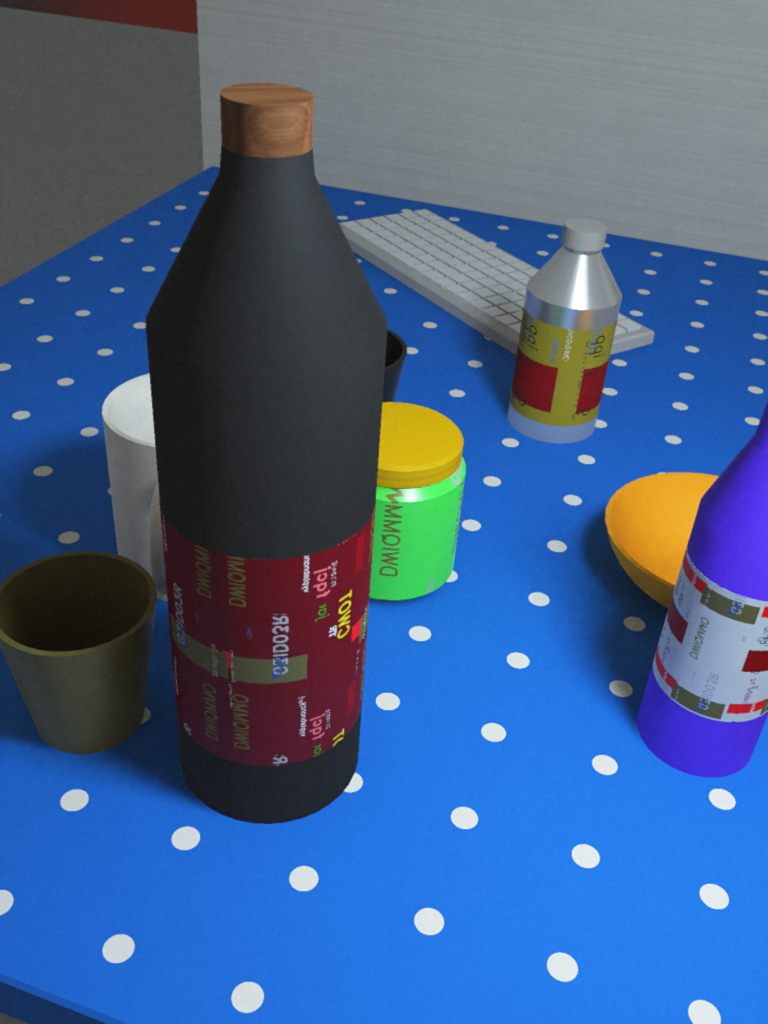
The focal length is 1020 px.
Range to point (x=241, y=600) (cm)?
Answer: Along the camera's viewing axis, point (x=241, y=600) is 39.3 centimeters out.
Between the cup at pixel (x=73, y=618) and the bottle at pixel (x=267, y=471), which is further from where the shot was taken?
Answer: Between the bottle at pixel (x=267, y=471) and the cup at pixel (x=73, y=618), the more distant from the lens is the cup.
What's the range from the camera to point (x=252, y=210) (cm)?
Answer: Seen from the camera, point (x=252, y=210) lies at a depth of 33.0 centimeters.
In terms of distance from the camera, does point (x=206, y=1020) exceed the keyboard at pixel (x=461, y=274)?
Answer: Nope
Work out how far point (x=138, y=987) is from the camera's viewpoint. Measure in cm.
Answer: Measured from the camera, point (x=138, y=987) is 40.3 centimeters away.
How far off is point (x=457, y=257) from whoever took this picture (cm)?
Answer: Point (x=457, y=257) sits 102.5 centimeters from the camera.
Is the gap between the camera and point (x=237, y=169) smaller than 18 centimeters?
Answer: Nope
